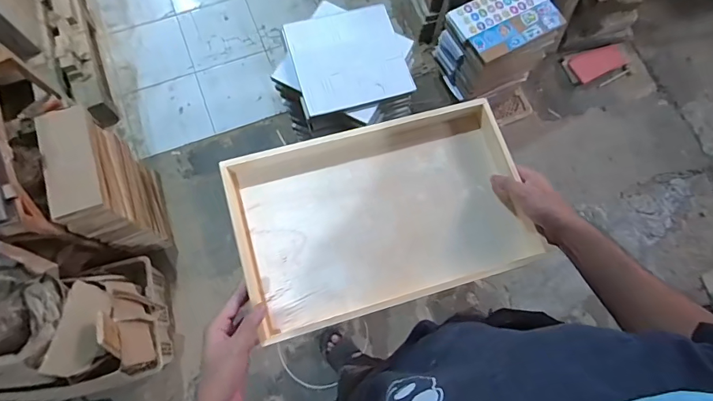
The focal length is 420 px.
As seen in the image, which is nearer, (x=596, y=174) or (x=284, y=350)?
(x=284, y=350)

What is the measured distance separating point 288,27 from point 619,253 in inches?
39.43

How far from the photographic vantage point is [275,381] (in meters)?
1.352

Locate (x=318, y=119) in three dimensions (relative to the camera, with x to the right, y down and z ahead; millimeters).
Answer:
(-107, -226, 1177)

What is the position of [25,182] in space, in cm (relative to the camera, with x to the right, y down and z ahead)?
(-100.9, -5.4, 128.7)

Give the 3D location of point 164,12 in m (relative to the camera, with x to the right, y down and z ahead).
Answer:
(-0.813, -0.796, 1.783)

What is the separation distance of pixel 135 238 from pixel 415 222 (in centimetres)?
99.9

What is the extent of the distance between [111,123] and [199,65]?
39.9 cm

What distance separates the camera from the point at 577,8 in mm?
1623

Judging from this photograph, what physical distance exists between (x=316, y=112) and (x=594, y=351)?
0.939 m

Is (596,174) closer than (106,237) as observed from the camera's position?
No

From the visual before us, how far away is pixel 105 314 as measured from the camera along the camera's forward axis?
1.066 metres

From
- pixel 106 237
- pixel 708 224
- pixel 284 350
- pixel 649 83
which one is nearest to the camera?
pixel 106 237

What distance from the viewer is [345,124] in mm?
1154

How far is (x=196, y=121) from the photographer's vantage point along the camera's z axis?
5.363ft

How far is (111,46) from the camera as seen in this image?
1701 millimetres

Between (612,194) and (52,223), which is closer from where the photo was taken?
(52,223)

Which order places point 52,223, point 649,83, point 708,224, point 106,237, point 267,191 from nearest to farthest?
point 267,191, point 52,223, point 106,237, point 708,224, point 649,83

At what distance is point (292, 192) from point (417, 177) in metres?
0.178

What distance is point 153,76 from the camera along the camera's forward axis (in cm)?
165.7

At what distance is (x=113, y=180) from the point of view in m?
1.161

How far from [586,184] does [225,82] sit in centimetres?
147.2

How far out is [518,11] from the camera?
1.302 m
